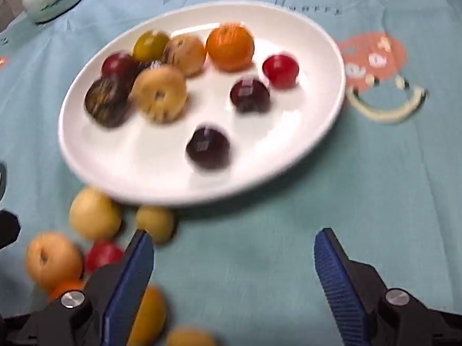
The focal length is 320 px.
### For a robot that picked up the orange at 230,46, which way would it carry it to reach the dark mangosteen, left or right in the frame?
Left

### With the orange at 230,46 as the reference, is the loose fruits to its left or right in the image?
Left

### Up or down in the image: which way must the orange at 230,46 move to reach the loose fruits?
Down

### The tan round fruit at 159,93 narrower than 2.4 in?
Yes

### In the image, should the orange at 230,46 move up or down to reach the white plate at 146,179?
Down

